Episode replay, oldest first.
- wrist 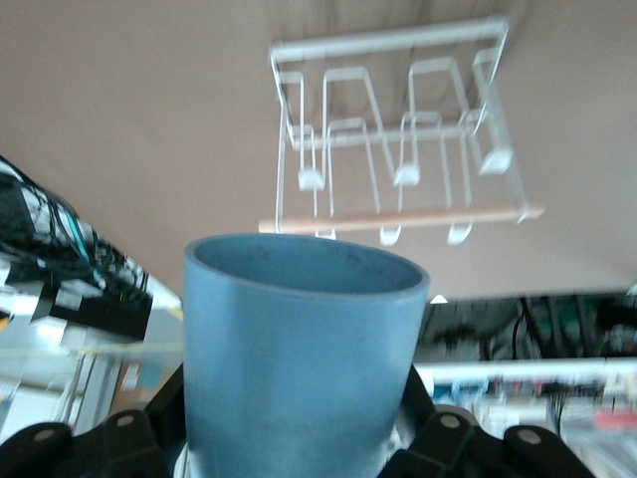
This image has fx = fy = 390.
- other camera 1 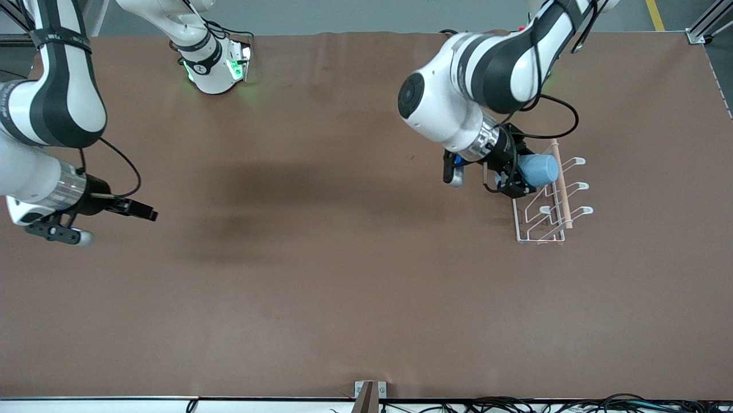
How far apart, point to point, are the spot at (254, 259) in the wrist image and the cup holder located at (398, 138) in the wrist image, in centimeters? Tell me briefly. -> 39.1 centimeters
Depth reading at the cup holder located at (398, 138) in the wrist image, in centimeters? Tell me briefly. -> 49.4 centimeters, roughly.
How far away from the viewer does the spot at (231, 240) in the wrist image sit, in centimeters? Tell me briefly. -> About 14.2 centimeters from the camera.
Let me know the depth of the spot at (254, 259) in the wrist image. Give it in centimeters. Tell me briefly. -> Somewhere near 15.1 centimeters.
